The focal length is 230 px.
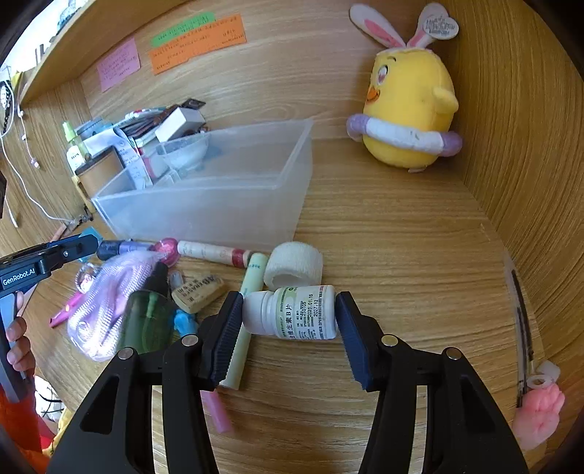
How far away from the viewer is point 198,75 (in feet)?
1.037

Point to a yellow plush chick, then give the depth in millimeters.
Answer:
(409, 105), 189 millimeters

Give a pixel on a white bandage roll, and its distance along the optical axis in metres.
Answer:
[293, 269], 0.140 metres

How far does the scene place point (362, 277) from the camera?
0.168 m

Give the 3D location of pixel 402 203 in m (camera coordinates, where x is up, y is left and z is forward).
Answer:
(0.042, -0.127, 0.225)

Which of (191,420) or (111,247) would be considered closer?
(191,420)

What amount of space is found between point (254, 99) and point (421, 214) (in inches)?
13.26

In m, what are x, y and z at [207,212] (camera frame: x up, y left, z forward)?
(0.024, 0.066, 0.178)

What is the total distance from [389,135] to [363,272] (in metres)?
0.149

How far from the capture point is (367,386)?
6.0 cm

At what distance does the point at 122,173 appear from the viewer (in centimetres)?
24.3

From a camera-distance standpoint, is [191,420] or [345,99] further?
[345,99]

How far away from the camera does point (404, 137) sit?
7.57 inches

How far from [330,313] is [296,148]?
0.459ft

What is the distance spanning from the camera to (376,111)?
0.728 feet

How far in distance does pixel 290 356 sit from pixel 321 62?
406mm

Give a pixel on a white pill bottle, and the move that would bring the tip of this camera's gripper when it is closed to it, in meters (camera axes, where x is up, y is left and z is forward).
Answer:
(292, 312), offset (0.002, -0.001, -0.024)

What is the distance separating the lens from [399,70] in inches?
7.06

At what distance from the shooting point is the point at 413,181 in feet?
0.833

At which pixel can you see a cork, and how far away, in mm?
(199, 290), 160 mm

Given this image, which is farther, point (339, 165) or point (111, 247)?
point (339, 165)
